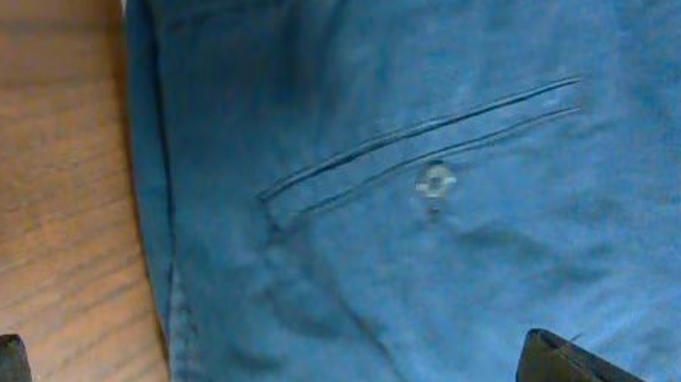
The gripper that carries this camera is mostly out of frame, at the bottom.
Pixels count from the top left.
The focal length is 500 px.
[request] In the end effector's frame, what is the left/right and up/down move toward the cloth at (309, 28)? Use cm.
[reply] Right: 1.3 cm, up: 5.2 cm.
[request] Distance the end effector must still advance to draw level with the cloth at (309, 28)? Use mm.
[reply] 107 mm.
